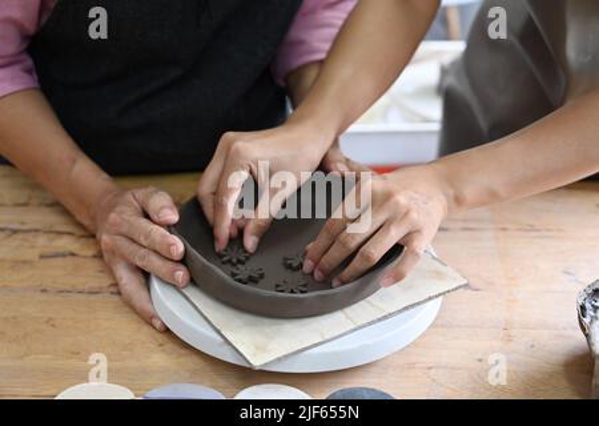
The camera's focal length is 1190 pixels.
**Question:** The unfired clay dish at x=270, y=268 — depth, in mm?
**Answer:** 1292

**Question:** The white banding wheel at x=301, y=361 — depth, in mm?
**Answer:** 1184

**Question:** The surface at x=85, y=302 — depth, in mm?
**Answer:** 1292

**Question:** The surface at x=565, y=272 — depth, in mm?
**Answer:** 1343

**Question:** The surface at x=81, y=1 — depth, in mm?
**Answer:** 1398

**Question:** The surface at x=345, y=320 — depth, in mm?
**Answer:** 1218

